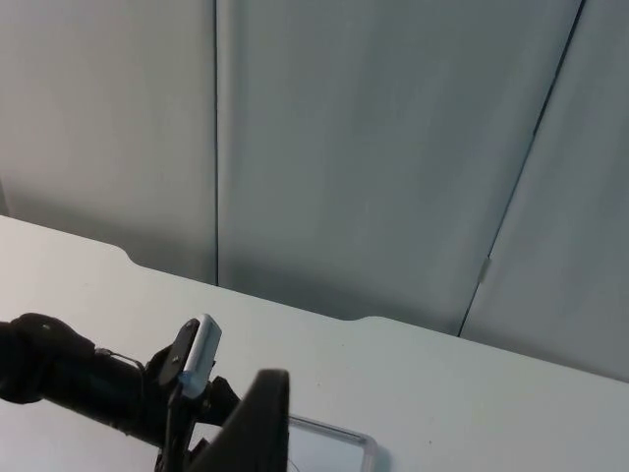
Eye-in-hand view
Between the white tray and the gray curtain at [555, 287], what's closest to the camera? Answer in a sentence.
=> Checking the white tray against the gray curtain at [555, 287], the one with less depth is the white tray.
